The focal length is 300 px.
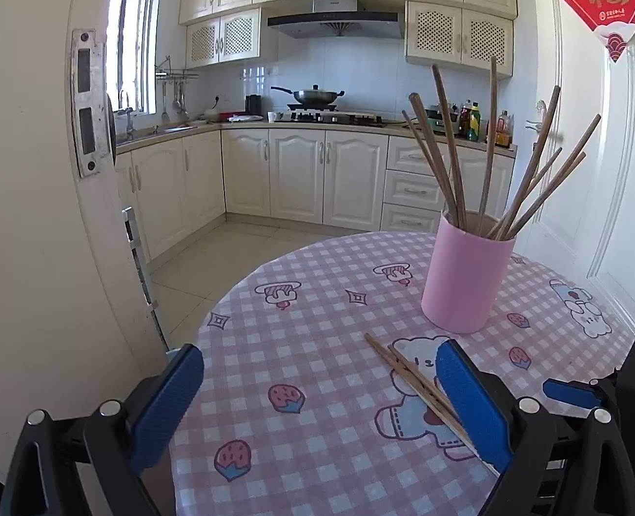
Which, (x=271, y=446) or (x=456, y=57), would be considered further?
(x=456, y=57)

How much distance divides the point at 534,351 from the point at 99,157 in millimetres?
468

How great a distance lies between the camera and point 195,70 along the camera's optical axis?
6.983ft

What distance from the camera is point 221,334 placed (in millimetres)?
270

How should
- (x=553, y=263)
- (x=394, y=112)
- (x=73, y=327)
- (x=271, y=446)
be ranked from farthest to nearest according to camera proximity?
(x=394, y=112) > (x=553, y=263) > (x=73, y=327) > (x=271, y=446)

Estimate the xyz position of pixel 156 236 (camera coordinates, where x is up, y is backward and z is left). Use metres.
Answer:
(0.127, -1.584, 0.942)

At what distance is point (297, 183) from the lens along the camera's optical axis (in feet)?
6.56

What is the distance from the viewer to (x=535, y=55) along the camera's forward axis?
40.65 inches

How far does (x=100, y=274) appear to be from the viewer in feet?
0.76

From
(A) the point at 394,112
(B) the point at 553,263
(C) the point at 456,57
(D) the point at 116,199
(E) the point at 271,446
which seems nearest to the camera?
(E) the point at 271,446

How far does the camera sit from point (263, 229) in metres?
2.16

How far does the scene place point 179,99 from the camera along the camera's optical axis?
6.909 ft

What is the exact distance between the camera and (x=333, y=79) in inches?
80.31

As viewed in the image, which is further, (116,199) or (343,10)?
(343,10)

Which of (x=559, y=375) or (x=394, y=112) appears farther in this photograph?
(x=394, y=112)

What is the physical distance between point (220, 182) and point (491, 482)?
2256 millimetres

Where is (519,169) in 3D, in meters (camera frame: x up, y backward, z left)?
(0.516, -1.411, -1.167)

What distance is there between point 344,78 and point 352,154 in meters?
0.76

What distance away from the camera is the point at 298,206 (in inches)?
82.19

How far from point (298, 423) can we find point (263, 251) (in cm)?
171.9

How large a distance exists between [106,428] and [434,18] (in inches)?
88.46

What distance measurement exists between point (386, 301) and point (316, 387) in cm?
13.9

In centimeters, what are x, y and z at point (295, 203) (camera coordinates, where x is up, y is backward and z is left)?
(37.9, -208.4, 15.3)
